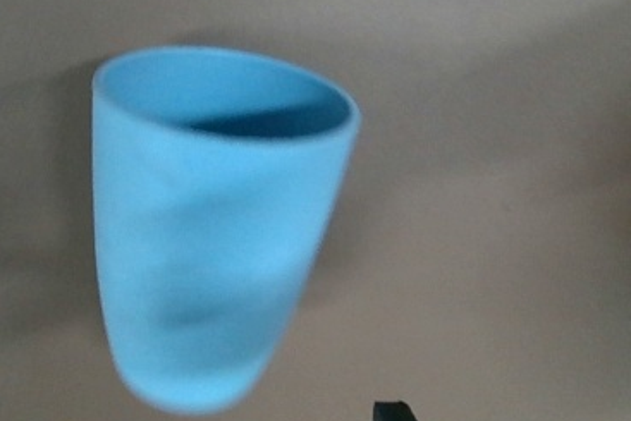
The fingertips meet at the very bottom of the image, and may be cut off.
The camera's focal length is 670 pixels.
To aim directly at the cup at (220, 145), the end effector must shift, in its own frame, up.
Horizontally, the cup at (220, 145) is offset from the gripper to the right.
